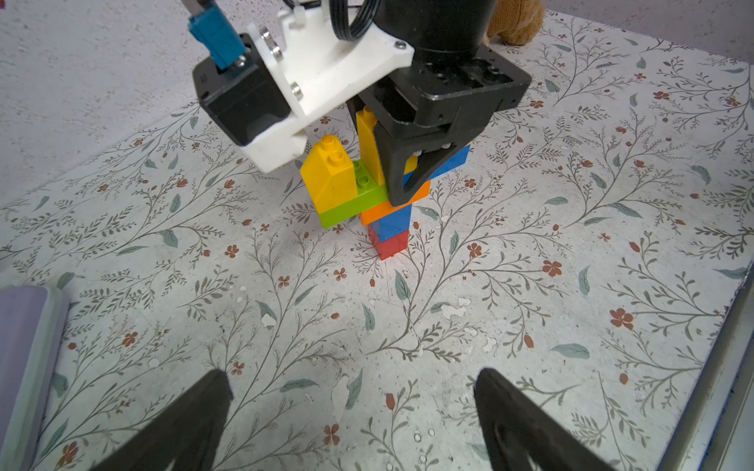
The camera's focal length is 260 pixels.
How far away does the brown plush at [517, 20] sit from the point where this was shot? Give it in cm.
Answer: roughly 37.6cm
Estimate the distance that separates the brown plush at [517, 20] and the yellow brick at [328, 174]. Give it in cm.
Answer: roughly 41.7cm
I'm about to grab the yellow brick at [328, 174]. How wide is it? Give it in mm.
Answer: roughly 33mm
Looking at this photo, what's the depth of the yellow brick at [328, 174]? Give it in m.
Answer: roughly 0.150m
